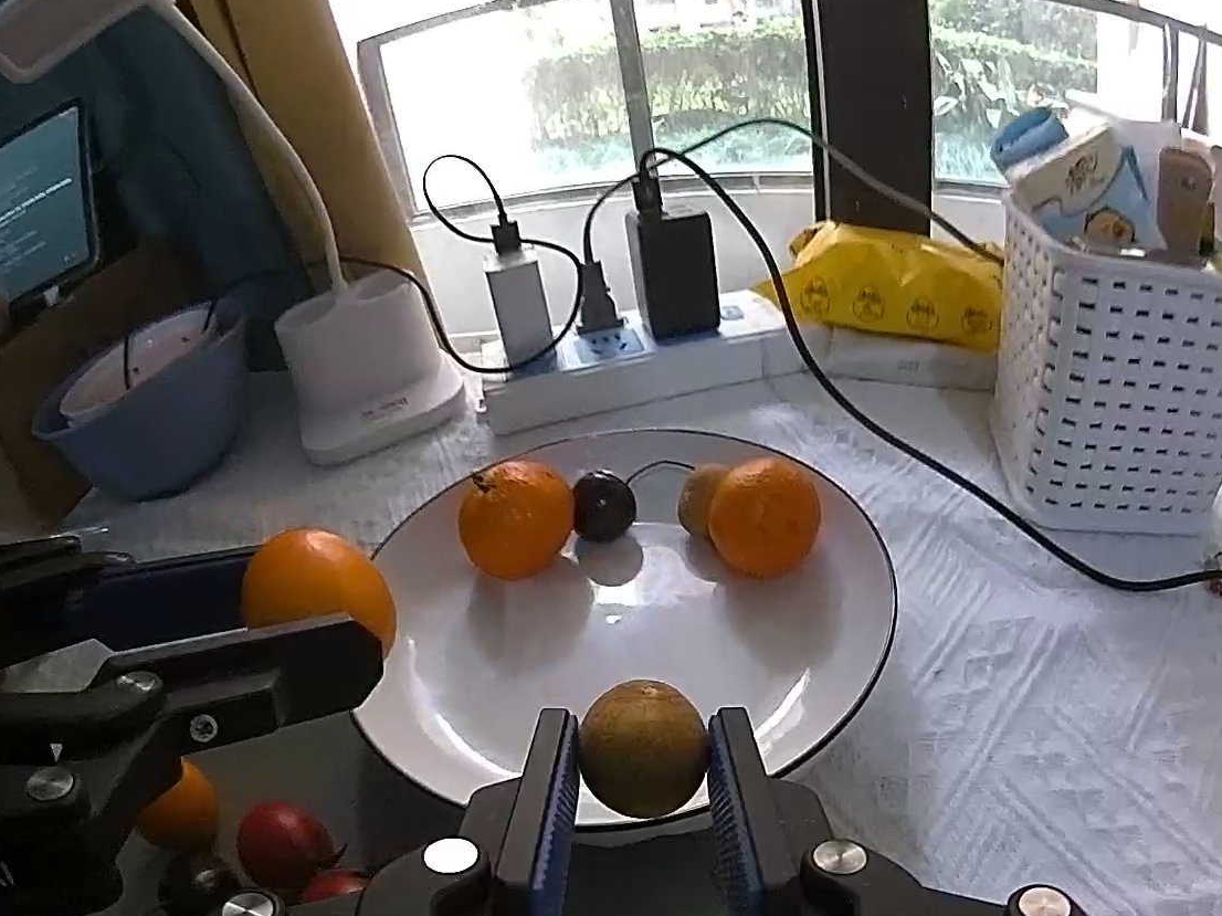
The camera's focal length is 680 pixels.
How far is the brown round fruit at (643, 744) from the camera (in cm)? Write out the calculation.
True size ≈ 2.4 cm
Opposite edges: (643, 681), (643, 818)
Apparent size = 818 - 681 = 137 px
Distance from the camera = focal length * true size / apparent size = 680 * 2.4 / 137 = 11.9 cm
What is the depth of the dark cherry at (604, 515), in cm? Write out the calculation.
True size ≈ 2.7 cm
Opposite edges: (604, 471), (604, 543)
Apparent size = 543 - 471 = 72 px
Distance from the camera = focal length * true size / apparent size = 680 * 2.7 / 72 = 25.5 cm
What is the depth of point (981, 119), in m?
1.38
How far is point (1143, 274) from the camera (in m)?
0.16
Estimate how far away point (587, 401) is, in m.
0.35
